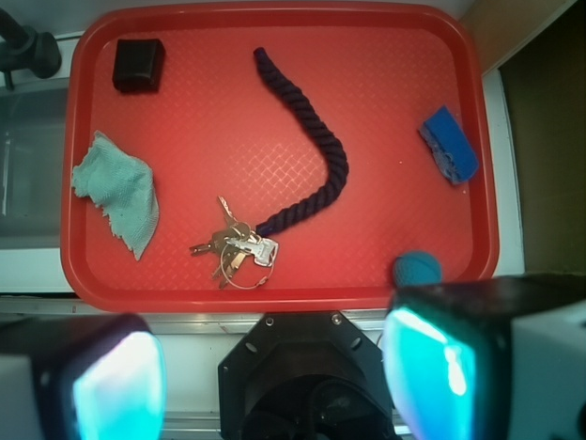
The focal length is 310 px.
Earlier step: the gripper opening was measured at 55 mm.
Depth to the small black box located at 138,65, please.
27.3 cm.
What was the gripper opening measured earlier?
55 mm
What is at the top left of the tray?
A small black box
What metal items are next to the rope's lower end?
Keys
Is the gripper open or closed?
It's open
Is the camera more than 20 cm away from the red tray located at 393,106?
Yes.
